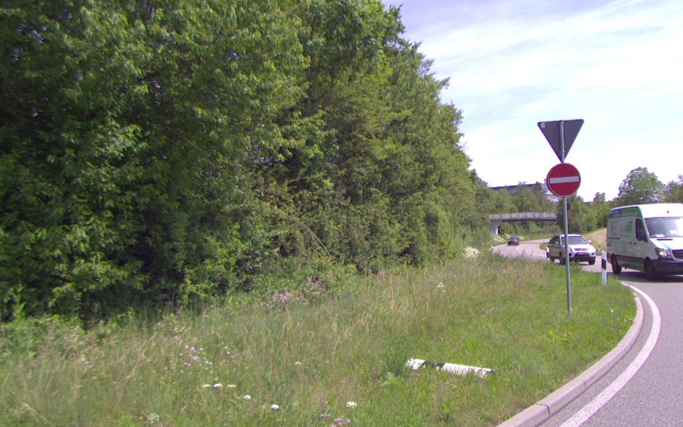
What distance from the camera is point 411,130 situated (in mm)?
23209

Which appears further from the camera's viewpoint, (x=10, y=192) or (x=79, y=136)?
(x=79, y=136)

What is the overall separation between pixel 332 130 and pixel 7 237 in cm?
1086

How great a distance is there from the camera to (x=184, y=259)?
1059cm

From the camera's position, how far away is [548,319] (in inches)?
338

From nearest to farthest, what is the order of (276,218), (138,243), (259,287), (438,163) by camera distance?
(138,243) → (259,287) → (276,218) → (438,163)

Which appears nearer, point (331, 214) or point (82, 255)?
point (82, 255)

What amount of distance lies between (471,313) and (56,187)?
687 cm

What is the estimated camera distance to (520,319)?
863 cm

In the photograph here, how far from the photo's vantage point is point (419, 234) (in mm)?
23464

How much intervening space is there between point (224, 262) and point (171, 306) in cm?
159

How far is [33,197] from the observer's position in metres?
8.87

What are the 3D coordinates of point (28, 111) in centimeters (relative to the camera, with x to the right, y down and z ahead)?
(-572, -179, 1030)

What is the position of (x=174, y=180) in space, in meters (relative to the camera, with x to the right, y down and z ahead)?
(-3.19, -0.60, 10.50)

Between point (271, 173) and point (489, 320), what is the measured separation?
11.5 meters

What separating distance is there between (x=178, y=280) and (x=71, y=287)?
2617mm

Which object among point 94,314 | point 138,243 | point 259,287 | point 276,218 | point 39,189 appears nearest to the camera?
point 39,189

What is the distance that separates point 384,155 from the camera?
62.2 feet

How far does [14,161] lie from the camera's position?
8.79m

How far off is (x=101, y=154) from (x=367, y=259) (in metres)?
10.8

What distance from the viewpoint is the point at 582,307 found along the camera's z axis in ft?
32.8

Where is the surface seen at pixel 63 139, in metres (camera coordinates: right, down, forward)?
(-4.44, -1.14, 8.93)
